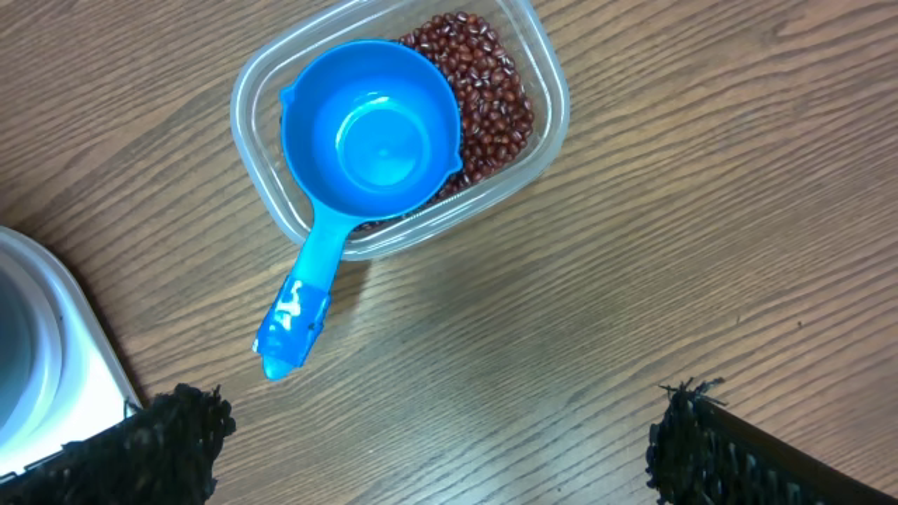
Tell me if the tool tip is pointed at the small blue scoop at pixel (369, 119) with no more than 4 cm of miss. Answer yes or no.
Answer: no
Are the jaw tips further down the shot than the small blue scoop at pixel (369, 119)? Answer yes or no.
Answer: yes
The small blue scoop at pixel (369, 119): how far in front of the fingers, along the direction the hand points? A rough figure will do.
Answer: approx. 8 in
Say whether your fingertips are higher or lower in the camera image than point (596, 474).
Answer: higher
